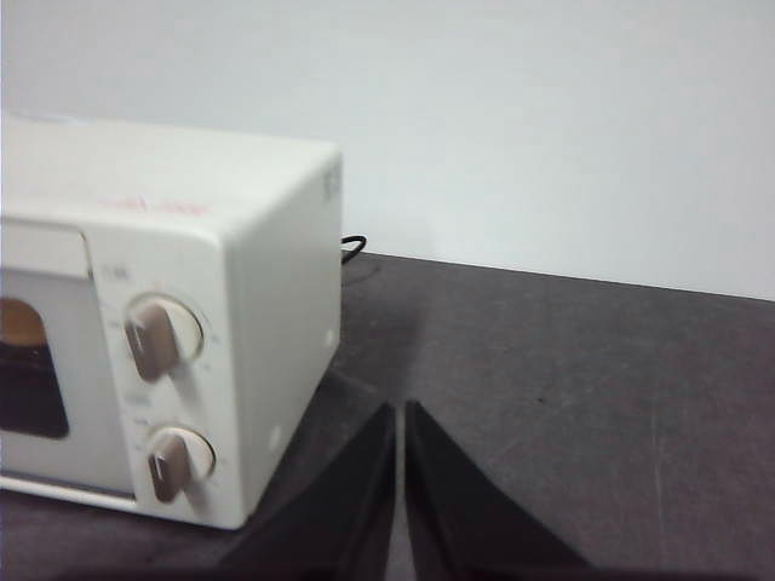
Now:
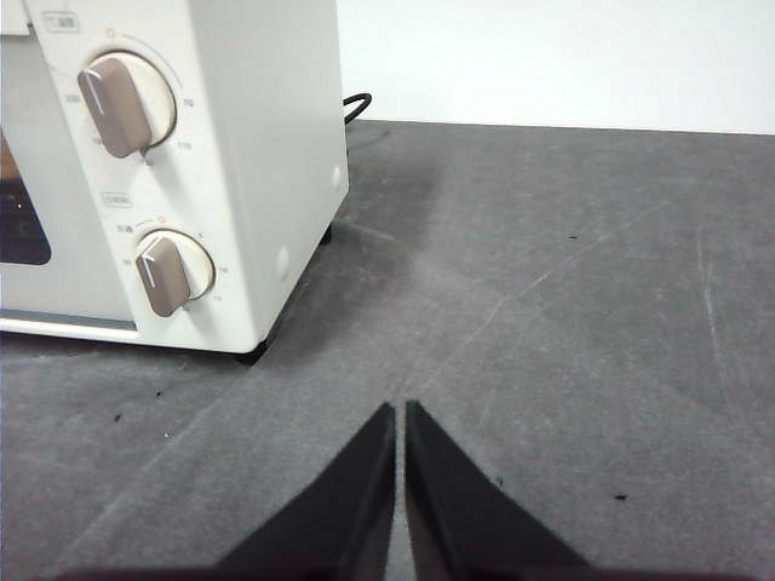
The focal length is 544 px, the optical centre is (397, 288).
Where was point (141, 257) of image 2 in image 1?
[153, 455]
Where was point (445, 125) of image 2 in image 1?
[431, 263]
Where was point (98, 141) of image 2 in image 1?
[130, 357]
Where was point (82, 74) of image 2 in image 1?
[131, 324]
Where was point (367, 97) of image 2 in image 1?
[363, 239]
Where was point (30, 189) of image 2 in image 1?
[62, 382]
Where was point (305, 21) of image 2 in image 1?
[314, 228]
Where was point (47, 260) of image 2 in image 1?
[64, 438]
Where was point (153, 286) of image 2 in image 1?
[160, 479]
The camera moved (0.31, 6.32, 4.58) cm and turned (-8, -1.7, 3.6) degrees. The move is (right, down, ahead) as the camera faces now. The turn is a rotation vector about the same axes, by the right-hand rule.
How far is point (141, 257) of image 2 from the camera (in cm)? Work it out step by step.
Match in image 1: (153, 455)
Lens distortion: small
Without the rotation = (153, 455) rotated by (8, 1.7, -3.6) degrees = (188, 387)
Disparity in y = 387 - 257 = 130 px
Pixels from centre = 387 - 288 = 99 px
Depth = (focal length * move down - pixels from centre * move ahead) / disparity = (544 * 6.32 - 99 * 4.58) / 130 = (3438.08 - 453.42) / 130 = 2984.66 / 130 = 23.0 cm
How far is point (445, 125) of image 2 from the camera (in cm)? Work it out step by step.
Match in image 1: (431, 263)
Lens distortion: small
Without the rotation = (431, 263) rotated by (8, 1.7, -3.6) degrees = (444, 183)
Disparity in y = 183 - 125 = 58 px
Pixels from centre = 183 - 288 = -105 px
Depth = (focal length * move down - pixels from centre * move ahead) / disparity = (544 * 6.32 - (-105) * 4.58) / 58 = (3438.08 - (-480.9)) / 58 = 3918.98 / 58 = 67.6 cm
